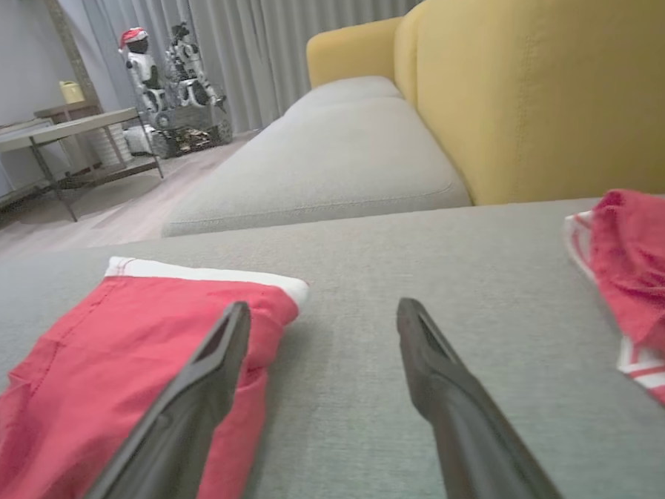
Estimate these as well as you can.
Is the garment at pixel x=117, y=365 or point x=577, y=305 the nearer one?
the garment at pixel x=117, y=365
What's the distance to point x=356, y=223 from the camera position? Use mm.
around 415 mm
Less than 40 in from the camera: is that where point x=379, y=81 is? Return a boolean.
false
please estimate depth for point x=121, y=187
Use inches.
around 98 in
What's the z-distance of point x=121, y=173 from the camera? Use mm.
around 2319 mm
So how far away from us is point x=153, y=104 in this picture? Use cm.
around 335 cm
